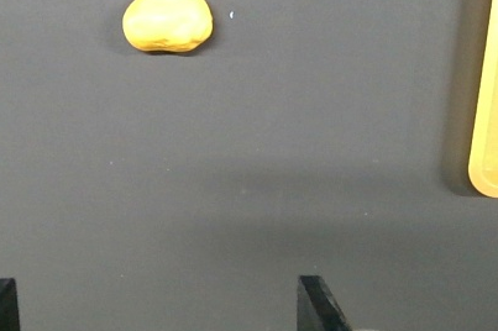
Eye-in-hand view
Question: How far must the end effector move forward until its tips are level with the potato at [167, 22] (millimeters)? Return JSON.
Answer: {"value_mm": 335}

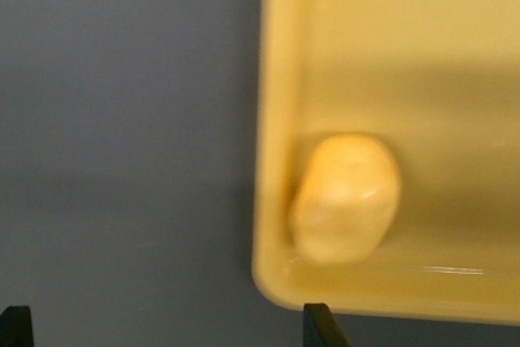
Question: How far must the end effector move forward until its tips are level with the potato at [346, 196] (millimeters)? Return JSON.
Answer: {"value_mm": 137}

